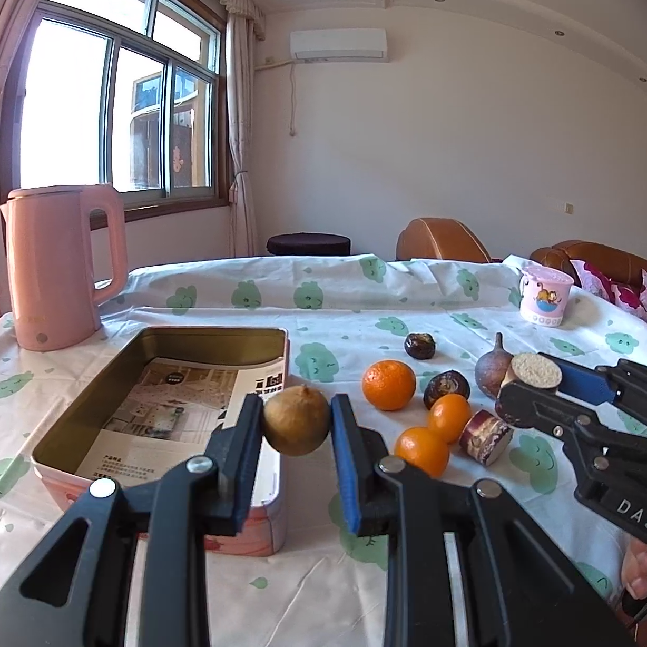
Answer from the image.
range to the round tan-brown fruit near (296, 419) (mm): 103
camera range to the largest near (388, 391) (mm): 246
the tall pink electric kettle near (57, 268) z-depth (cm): 32.6
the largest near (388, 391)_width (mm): 45
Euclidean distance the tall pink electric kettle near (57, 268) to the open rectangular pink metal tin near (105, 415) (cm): 23.3
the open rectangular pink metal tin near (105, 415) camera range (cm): 22.4
